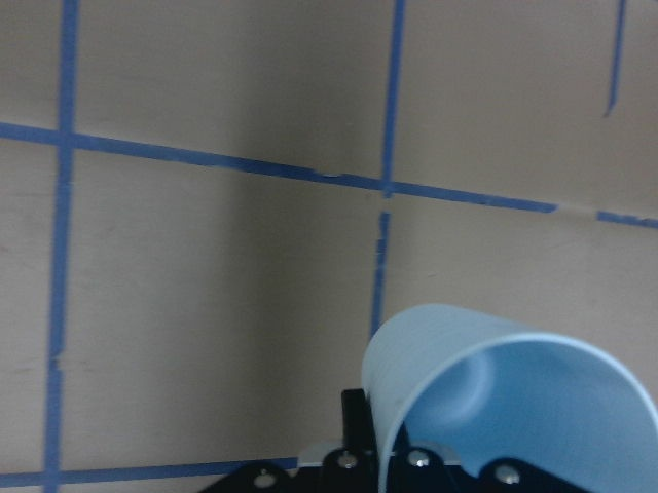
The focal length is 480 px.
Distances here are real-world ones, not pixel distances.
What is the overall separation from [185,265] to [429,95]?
249mm

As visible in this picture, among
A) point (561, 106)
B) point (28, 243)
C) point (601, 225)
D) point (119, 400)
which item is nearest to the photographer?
point (28, 243)

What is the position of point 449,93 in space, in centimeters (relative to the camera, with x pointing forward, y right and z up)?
(42.1, 10.4, 13.7)

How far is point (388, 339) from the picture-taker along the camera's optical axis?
0.189 metres

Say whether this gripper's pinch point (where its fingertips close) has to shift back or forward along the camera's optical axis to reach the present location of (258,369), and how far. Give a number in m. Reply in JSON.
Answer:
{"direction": "forward", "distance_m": 0.223}

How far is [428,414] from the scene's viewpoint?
0.698 ft

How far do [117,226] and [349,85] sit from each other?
0.686ft

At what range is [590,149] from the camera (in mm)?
483

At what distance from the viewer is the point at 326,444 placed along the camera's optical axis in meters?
0.124

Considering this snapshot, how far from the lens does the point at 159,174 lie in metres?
0.345

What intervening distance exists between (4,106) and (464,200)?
0.360 m

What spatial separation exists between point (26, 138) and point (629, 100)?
1.805 ft

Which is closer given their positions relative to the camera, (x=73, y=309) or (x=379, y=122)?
(x=73, y=309)

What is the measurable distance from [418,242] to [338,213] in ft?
0.265

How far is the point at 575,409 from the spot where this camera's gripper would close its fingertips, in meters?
0.076

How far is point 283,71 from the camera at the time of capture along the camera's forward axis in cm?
36.9

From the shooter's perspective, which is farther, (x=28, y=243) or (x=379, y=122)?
(x=379, y=122)

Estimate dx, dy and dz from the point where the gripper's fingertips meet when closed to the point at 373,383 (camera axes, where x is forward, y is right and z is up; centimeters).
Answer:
(0.1, 0.2, 1.2)

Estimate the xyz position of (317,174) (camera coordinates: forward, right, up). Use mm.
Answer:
(385, -12, 60)

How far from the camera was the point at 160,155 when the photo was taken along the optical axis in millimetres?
344

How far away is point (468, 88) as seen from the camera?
427 mm

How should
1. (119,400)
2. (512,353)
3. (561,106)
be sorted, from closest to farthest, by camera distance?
(512,353), (119,400), (561,106)

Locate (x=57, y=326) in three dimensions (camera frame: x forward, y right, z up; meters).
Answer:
(0.331, -0.191, -0.054)

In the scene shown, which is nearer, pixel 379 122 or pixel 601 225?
pixel 379 122

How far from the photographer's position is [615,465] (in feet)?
0.505

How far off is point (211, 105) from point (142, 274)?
13.4cm

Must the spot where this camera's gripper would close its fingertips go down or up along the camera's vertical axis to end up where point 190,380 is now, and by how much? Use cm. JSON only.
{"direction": "down", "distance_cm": 4.4}
